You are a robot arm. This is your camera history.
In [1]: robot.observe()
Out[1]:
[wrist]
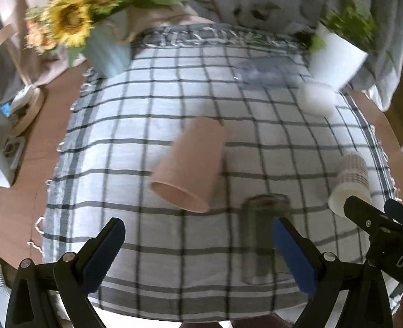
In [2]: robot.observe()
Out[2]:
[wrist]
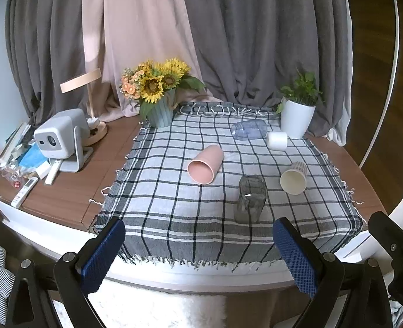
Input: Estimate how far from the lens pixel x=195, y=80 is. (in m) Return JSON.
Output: {"estimate_m": 0.686}
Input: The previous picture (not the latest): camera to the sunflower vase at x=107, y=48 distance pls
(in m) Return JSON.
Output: {"estimate_m": 0.287}
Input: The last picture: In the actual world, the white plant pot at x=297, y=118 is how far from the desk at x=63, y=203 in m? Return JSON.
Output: {"estimate_m": 0.854}
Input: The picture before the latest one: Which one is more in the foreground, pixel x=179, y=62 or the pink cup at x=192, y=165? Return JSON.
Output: {"estimate": "pink cup at x=192, y=165"}
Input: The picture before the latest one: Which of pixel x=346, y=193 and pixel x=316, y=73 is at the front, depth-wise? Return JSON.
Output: {"estimate": "pixel x=346, y=193"}
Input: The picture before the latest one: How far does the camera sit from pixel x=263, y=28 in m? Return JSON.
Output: {"estimate_m": 0.388}
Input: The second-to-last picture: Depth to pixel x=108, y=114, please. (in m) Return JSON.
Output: {"estimate_m": 0.307}
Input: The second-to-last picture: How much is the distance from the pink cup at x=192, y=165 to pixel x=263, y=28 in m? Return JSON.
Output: {"estimate_m": 0.478}
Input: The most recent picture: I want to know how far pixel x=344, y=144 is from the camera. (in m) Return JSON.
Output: {"estimate_m": 0.631}
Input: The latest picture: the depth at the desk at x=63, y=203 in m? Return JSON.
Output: {"estimate_m": 0.411}
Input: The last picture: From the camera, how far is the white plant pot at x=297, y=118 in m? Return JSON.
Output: {"estimate_m": 0.605}
